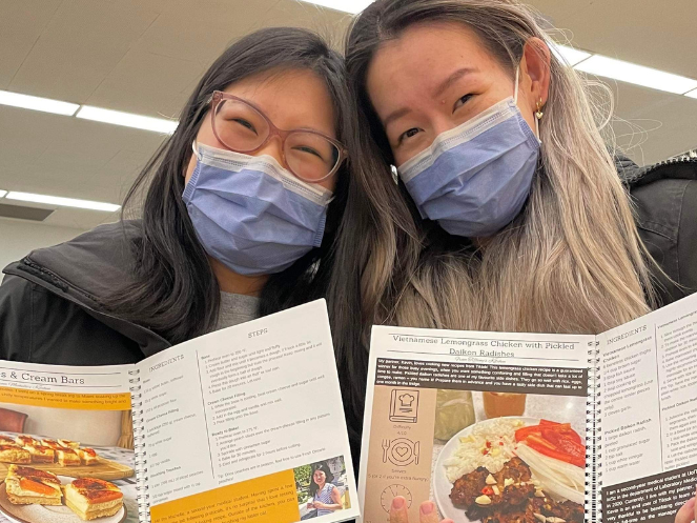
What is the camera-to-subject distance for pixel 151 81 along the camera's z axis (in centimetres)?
656

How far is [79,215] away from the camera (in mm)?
10987

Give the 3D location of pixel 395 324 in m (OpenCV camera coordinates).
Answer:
(0.09, 0.11, 1.44)

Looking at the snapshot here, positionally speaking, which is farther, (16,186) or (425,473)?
(16,186)

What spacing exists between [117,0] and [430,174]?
4.37m

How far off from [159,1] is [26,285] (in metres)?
4.31

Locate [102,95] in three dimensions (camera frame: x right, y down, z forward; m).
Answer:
(-2.08, -1.41, 6.84)

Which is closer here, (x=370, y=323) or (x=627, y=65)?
(x=370, y=323)

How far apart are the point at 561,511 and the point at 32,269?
0.91 m

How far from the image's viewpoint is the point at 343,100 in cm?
158

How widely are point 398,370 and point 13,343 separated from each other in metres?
0.64

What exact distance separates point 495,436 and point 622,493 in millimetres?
183

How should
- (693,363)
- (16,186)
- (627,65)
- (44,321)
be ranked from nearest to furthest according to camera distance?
(693,363) < (44,321) < (627,65) < (16,186)

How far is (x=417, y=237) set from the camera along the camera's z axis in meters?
1.57

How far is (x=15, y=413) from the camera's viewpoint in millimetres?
1177

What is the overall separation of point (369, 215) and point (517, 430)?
1.95 feet

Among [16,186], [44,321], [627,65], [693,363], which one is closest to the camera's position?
[693,363]

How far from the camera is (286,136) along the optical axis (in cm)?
152

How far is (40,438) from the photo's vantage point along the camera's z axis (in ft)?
3.87

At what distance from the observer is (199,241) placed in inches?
61.2

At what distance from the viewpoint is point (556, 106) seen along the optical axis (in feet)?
5.11

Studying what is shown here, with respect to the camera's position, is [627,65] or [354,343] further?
[627,65]

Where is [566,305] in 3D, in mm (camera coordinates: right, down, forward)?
(349, 71, 1272)
